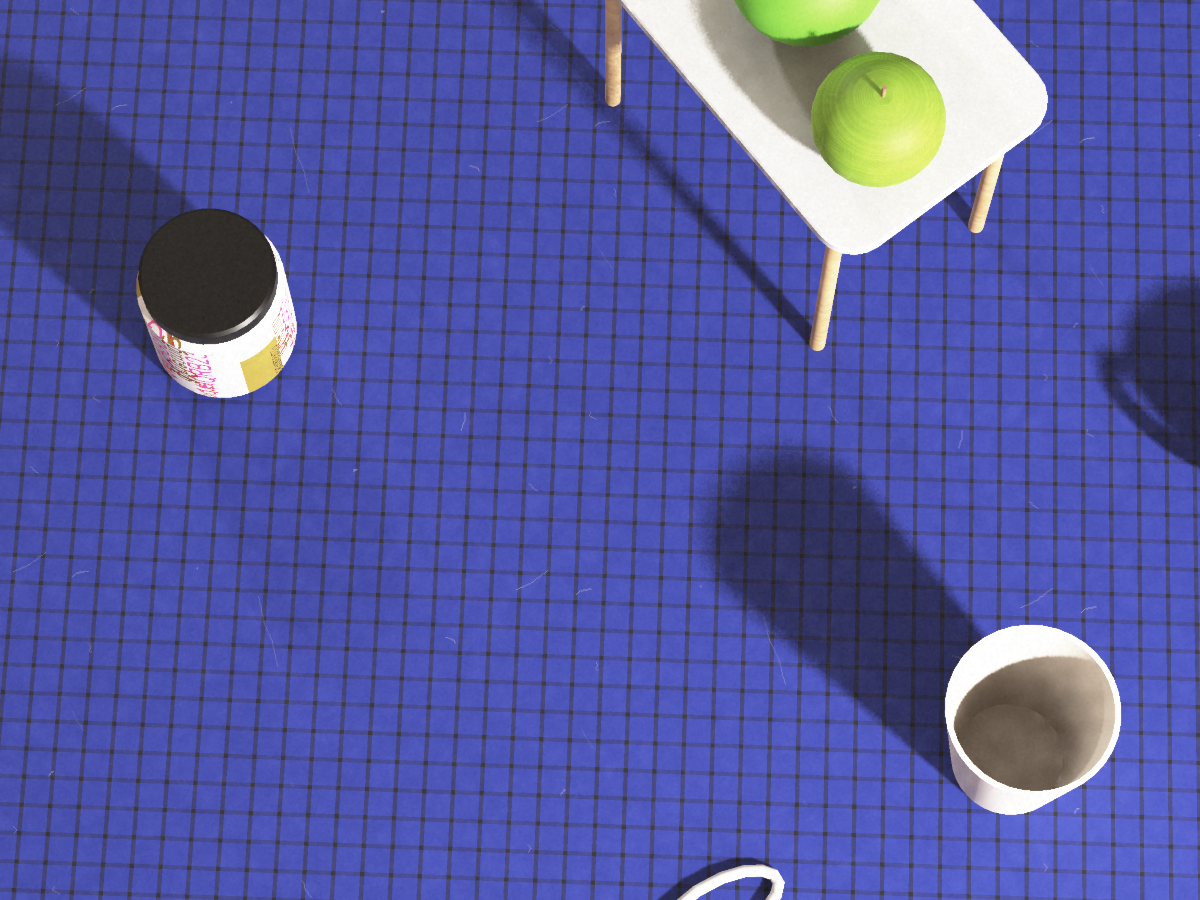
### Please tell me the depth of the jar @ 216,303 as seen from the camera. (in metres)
Around 1.93 m.

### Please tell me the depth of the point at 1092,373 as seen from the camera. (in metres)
Around 2.03 m.

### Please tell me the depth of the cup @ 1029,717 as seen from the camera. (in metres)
Around 1.96 m.

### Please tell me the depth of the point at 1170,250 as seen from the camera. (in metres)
Around 2.05 m.

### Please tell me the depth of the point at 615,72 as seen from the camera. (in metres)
Around 2.03 m.

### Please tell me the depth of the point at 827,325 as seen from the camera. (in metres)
Around 1.99 m.

